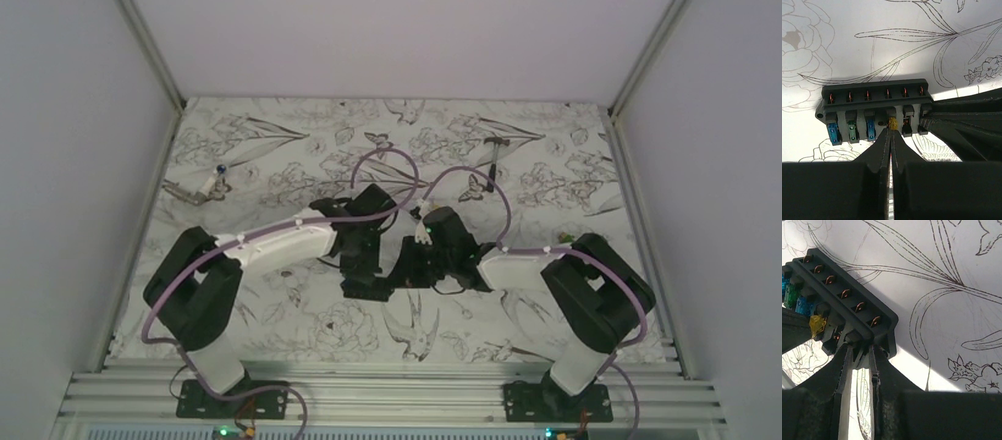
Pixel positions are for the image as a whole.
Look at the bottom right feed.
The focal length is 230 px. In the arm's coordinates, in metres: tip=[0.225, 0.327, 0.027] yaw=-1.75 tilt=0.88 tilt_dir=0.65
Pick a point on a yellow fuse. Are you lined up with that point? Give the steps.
Yellow fuse: pixel (816, 325)
Spot straight below the gripper: (879, 338)
Gap right in the image ≈ -0.025 m
Gap up in the image ≈ 0.014 m
Image right, in the arm's axes = (cos(yaw), sin(yaw)) = (cos(-1.75), sin(-1.75)) = (-0.178, -0.984)
Image up, in the arm's axes = (-sin(yaw), cos(yaw)) = (0.984, -0.178)
Move = gap right × image right + gap up × image up = -0.025 × (-0.178, -0.984) + 0.014 × (0.984, -0.178) = (0.018, 0.022) m
Goal = tip + move = (0.225, 0.327) + (0.018, 0.022) = (0.243, 0.349) m
Distance to move = √(0.018² + 0.022²) = 0.028 m
Lined up (within 0.02 m)? 0.028 ≥ 0.02, so no
